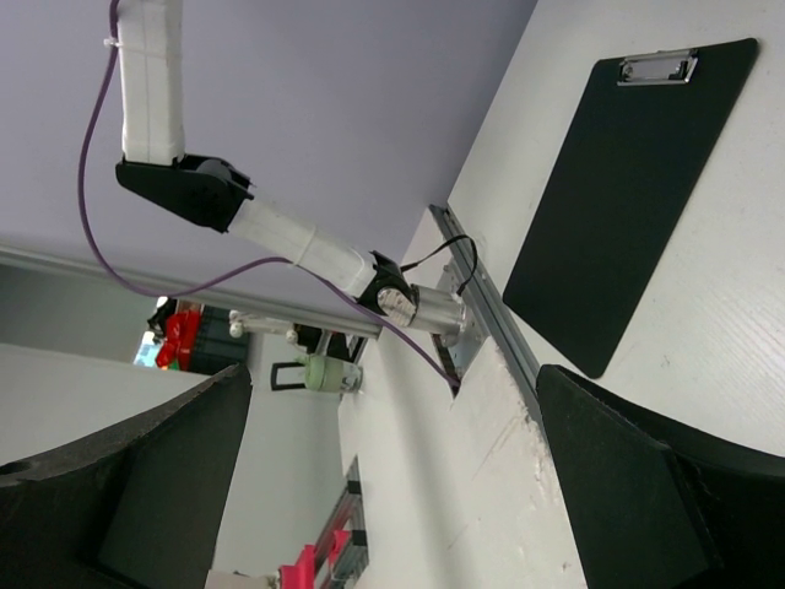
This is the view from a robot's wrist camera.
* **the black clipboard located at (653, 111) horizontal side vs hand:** right
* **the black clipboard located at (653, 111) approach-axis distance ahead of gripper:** 13.9 inches
